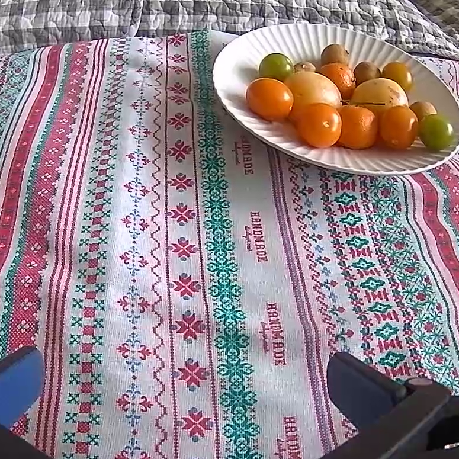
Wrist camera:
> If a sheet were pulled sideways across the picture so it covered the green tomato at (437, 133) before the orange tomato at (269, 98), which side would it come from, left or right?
right
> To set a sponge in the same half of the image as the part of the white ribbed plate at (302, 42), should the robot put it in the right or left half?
right
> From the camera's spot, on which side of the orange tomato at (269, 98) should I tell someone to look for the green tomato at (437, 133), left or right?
right
